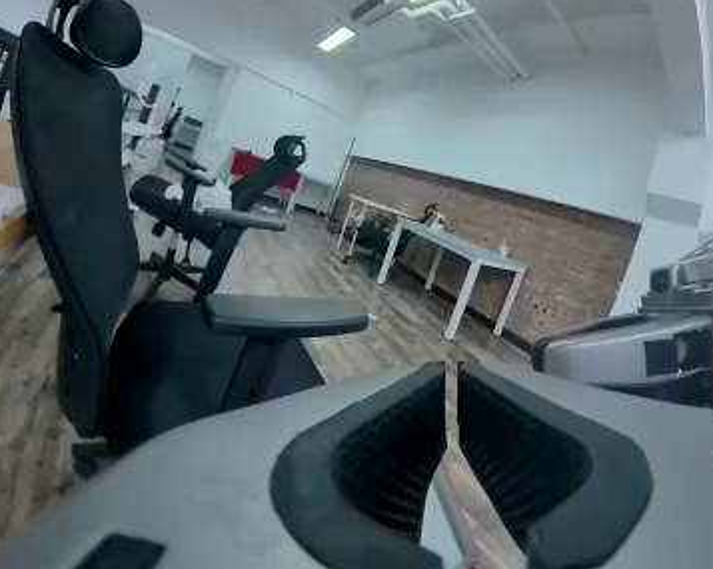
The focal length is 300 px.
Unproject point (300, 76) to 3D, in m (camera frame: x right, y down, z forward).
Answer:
(-1.218, -3.654, 4.826)

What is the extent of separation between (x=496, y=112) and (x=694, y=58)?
242.6 centimetres

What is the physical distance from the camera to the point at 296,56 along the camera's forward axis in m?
4.644

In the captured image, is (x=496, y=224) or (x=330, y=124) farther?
(x=330, y=124)

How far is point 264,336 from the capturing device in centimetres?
43.1

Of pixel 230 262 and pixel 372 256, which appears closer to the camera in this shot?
pixel 230 262

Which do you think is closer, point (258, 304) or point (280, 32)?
point (258, 304)

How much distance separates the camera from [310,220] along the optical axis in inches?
214.17

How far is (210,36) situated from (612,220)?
6.316 metres

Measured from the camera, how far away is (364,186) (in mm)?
5111

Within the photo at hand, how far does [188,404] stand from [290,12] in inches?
238.16

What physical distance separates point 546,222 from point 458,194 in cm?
121.4

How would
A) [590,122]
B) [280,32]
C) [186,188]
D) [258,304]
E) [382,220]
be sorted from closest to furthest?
[258,304] → [186,188] → [590,122] → [382,220] → [280,32]

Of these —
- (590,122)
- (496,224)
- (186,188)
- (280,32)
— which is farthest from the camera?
(280,32)

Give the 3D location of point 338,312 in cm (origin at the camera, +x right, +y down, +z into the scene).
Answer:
(-2.8, 4.3, 48.9)

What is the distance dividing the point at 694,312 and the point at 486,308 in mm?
3026

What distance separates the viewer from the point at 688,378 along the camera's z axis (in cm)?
9.7

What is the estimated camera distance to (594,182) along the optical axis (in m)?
1.940

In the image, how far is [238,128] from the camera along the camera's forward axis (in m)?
4.907

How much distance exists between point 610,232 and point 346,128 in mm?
5024

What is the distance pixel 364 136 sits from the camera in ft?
17.090

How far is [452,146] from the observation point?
3.376 m

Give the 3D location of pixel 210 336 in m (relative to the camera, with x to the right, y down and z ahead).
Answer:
(-0.370, 0.138, 0.794)
